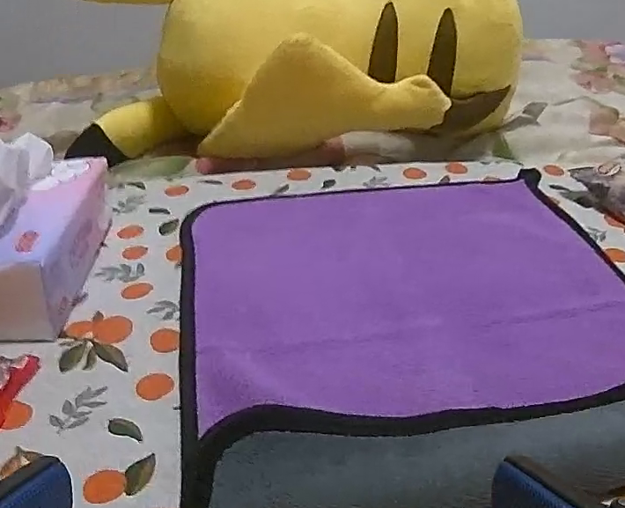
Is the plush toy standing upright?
No, the plush toy is lying down.
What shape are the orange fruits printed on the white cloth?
Roughly round
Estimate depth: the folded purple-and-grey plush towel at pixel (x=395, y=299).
39.7cm
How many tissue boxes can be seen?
Just one
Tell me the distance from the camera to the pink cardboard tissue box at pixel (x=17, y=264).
34.3cm
